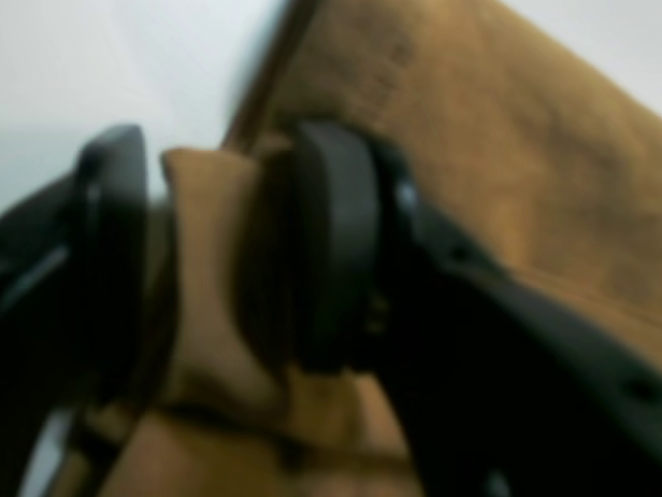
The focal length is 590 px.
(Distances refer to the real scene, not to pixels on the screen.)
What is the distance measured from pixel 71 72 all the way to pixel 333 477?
98 mm

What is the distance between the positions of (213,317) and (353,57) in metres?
0.059

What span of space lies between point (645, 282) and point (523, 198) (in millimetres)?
39

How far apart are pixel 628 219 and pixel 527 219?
2.5 centimetres

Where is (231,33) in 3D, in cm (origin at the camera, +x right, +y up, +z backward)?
(-2.2, 4.8, -12.7)

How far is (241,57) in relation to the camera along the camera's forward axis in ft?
0.420

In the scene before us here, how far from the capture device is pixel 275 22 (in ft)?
0.430

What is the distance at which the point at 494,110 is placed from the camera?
0.130 meters

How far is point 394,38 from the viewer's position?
0.387ft

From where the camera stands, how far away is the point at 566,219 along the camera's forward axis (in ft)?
0.468

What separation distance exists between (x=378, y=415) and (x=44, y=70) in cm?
9.7

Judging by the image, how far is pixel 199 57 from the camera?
0.124 metres

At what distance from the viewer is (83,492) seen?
105mm

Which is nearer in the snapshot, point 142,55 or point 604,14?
point 142,55

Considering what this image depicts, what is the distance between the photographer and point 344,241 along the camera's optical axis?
9.1 cm

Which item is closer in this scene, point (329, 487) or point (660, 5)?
point (329, 487)

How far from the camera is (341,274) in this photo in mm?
92

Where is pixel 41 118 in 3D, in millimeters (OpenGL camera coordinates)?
(-60, 27, -111)

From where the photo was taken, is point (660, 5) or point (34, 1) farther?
point (660, 5)

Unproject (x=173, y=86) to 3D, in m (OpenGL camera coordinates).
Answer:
(-0.035, 0.035, -0.122)
